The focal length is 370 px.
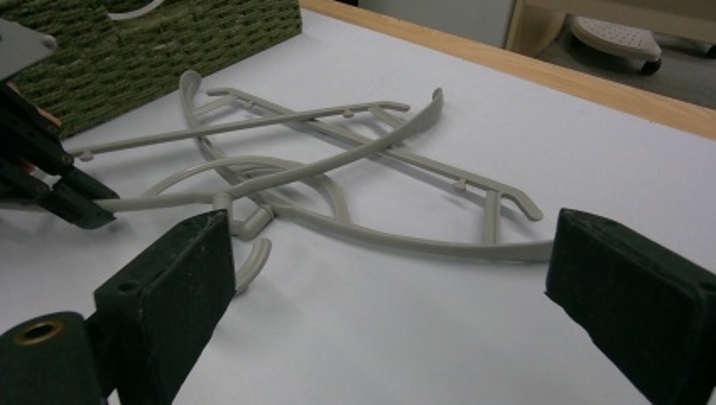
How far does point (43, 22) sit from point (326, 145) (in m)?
0.264

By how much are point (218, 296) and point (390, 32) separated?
20.46 inches

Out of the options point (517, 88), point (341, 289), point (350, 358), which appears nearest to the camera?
point (350, 358)

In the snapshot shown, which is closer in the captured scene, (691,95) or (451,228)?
(451,228)

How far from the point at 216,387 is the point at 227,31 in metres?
0.394

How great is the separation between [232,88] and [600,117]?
37.0cm

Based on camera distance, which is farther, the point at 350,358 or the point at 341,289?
the point at 341,289

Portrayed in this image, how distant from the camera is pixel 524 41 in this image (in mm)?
1473

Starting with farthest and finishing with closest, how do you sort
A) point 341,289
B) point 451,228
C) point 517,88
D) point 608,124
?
point 517,88 → point 608,124 → point 451,228 → point 341,289

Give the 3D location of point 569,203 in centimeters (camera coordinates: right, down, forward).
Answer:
(16.0, 0.1, 27.5)

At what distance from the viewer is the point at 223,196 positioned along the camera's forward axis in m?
0.277

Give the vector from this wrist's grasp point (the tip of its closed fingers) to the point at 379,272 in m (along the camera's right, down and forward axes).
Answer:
(0.005, 0.040, 0.129)

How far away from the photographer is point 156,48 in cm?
38.5

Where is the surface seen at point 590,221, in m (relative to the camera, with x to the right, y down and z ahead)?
(0.054, 0.005, 0.085)

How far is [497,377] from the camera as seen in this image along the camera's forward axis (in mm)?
193

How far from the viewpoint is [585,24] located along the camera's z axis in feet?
5.174

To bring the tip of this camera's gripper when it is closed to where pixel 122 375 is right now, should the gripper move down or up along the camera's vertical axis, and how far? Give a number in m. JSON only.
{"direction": "down", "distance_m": 0.024}

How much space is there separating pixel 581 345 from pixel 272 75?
0.398 metres

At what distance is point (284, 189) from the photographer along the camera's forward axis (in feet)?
0.982

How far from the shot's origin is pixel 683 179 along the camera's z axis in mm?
285

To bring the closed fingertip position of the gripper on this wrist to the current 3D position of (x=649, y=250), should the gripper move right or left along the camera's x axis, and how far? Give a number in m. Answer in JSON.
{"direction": "right", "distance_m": 0.050}

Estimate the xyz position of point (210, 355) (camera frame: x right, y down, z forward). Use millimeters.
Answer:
(-84, 88, 209)

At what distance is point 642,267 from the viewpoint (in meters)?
0.070

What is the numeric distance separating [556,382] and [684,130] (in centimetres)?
31.7

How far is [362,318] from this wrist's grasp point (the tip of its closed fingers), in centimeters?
12.5

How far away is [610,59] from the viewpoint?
63.12 inches

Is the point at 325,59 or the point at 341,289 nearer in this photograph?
the point at 341,289
